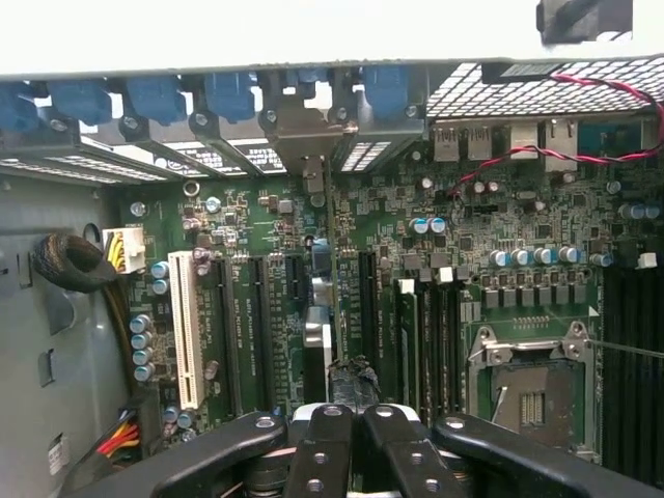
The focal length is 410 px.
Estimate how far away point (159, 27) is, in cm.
7.7
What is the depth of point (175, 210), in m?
0.23
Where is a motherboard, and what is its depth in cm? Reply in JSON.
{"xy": [454, 296], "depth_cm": 23.1}
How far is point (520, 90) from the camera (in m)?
0.15
